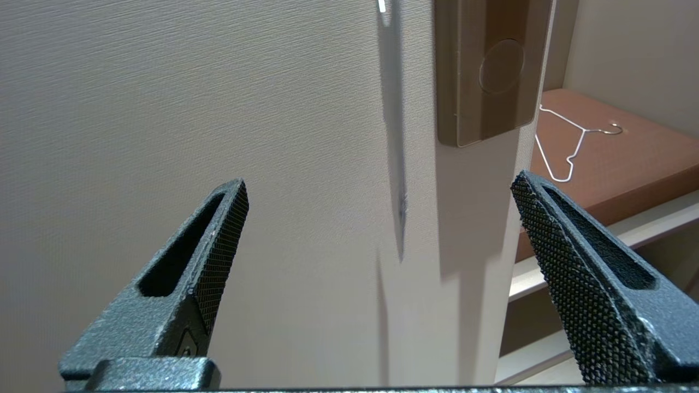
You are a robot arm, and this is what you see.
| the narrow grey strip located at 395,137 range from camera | 0.265 meters |
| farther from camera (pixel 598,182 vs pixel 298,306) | pixel 598,182 |
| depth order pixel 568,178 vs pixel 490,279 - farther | pixel 568,178 |
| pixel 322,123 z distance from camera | 0.242 meters |
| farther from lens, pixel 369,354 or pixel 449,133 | pixel 369,354 |
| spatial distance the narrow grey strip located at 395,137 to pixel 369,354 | 0.282 meters |
